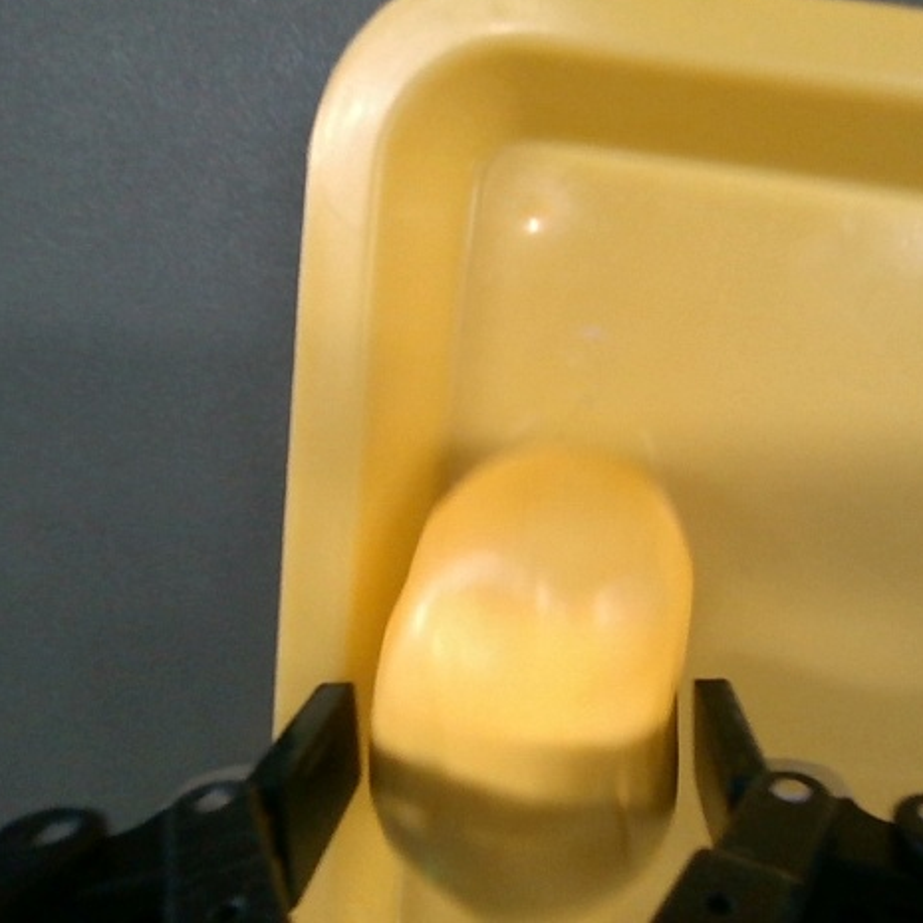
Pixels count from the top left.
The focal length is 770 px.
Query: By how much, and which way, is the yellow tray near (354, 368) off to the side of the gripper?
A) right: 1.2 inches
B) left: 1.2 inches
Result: B
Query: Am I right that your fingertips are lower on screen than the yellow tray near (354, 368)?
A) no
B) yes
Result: B
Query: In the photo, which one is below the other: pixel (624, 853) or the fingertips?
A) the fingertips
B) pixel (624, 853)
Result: B
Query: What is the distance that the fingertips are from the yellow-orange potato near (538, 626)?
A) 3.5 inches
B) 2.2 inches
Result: B
